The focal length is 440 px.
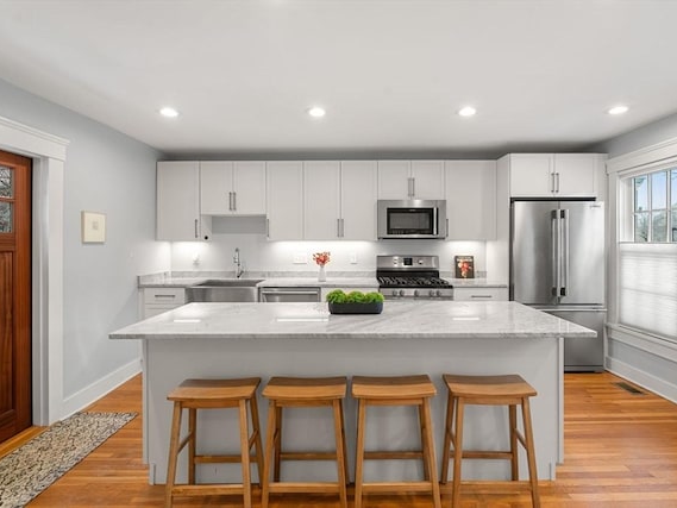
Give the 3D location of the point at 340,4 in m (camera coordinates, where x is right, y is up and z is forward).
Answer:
(0.01, 1.15, 2.04)

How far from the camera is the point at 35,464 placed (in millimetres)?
2795

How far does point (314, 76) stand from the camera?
2916mm

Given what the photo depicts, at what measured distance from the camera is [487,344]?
246 cm

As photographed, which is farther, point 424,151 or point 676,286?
point 424,151

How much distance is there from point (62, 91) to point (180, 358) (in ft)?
7.13

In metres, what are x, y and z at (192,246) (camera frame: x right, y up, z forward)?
(-1.80, 0.09, 5.55)

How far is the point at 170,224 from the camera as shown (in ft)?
17.1

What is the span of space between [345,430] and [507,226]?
3.15m

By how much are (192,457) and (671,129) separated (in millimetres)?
4438

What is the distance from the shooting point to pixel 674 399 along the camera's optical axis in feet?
12.1

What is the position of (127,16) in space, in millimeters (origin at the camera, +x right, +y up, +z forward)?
(-1011, 1144, 2172)

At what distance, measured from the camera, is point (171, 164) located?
5.20m

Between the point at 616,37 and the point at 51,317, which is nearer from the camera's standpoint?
the point at 616,37

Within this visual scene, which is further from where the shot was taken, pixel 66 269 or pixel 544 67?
pixel 66 269

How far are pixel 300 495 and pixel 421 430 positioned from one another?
2.45 feet

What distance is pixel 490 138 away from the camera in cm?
456

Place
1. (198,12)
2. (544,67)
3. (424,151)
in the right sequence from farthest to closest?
(424,151)
(544,67)
(198,12)

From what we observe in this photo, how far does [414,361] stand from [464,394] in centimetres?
39

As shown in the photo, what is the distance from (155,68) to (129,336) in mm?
1654

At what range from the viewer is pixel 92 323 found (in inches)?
155

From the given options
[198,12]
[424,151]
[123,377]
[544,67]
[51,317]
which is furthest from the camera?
[424,151]

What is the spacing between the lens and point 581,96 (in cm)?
325
